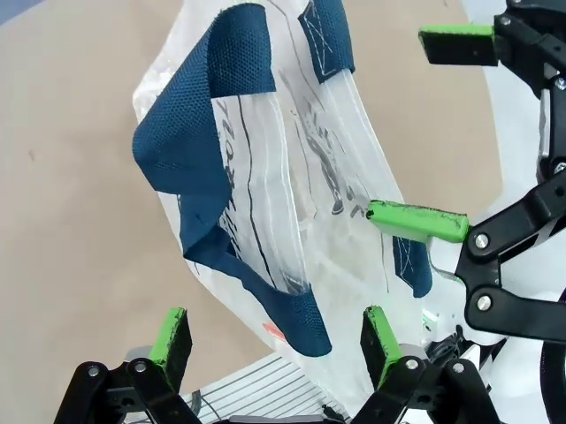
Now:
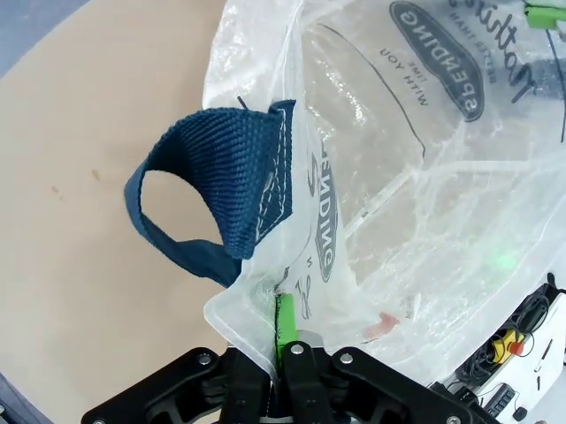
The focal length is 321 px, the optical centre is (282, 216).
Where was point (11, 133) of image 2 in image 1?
out of view
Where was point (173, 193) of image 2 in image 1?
[94, 190]
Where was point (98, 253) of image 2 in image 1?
[21, 231]
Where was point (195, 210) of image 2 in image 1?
[110, 209]
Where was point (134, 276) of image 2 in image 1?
[48, 260]
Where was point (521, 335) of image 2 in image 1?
hidden
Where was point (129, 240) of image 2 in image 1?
[49, 225]
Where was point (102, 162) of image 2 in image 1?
[38, 149]
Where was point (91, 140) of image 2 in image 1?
[34, 126]
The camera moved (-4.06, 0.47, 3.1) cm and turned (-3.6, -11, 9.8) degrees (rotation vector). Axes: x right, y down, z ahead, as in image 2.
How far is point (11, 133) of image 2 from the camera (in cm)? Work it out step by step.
In image 1: out of view, so can't triangulate
Depth by eye ≈ 27.9 cm
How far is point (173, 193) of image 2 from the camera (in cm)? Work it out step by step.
In image 1: (94, 190)
Lens distortion: too large to triangulate
Depth by eye ≈ 34.5 cm
